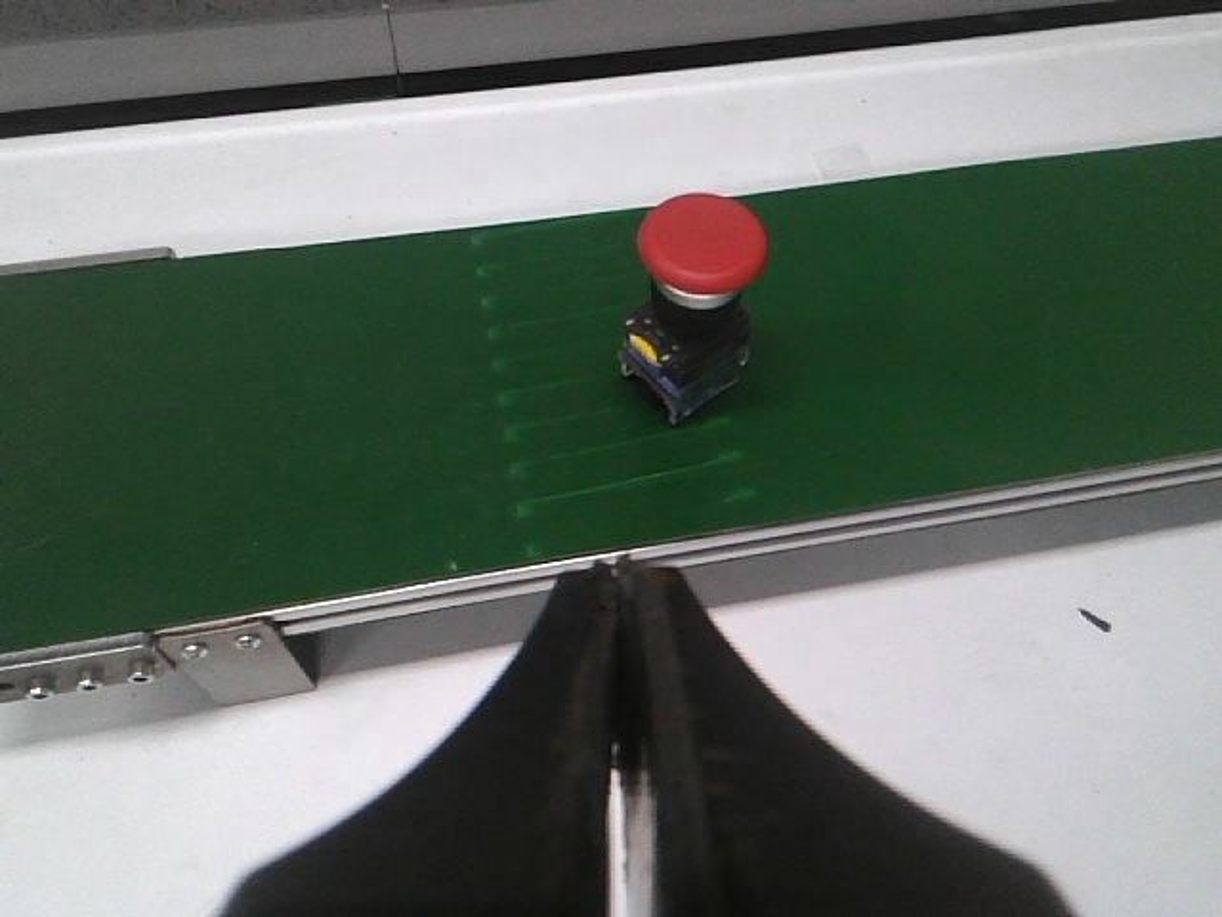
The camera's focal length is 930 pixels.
Prompt: Any idea how wide the red button seen at 701,243 is? Answer in a sentence.
Response: I'd put it at 4 cm.

Prompt: What is the direct line distance between the red button seen at 701,243 and the green conveyor belt seen at 249,430? Tell me briefly.
Response: Estimated: 17 cm.

Prompt: Of the green conveyor belt seen at 249,430 and the red button seen at 701,243, which sits deeper in the scene? Answer in a sentence.
Response: It's the green conveyor belt.

